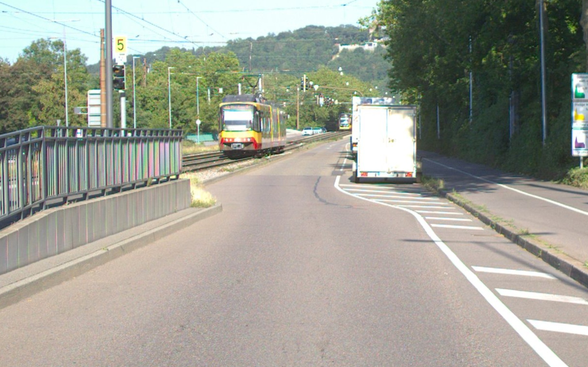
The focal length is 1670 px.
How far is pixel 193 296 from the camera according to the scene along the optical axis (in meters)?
16.1

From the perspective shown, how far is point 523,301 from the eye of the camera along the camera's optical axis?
1600cm

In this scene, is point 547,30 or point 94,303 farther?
point 547,30

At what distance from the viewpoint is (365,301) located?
15.8 meters

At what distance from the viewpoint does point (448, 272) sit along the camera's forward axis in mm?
19406

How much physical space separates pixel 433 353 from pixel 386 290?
16.3 ft

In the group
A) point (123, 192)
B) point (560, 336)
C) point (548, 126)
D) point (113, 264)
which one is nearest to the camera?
point (560, 336)

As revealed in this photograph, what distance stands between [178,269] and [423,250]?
4.84 meters

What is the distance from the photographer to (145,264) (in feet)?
64.7

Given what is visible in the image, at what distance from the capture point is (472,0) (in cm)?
6030

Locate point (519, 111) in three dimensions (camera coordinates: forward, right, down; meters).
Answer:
(72.55, 9.81, -3.12)

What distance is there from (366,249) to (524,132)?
47802 mm

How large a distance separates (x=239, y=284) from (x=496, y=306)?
10.1ft

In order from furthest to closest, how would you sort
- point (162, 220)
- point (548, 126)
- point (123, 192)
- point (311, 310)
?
point (548, 126)
point (162, 220)
point (123, 192)
point (311, 310)

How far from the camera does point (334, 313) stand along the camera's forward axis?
14.8 meters

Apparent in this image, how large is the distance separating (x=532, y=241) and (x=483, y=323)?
11132 mm

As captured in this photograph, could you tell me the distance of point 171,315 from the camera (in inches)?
568

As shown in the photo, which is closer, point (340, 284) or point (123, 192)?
point (340, 284)

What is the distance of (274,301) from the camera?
15.7 m

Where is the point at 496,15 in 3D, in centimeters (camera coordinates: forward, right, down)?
(6475, 786, -650)

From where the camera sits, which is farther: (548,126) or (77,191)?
(548,126)

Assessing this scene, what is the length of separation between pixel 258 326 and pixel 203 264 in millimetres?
6411

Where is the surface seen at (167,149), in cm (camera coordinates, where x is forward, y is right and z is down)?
(2866, -216, -58)
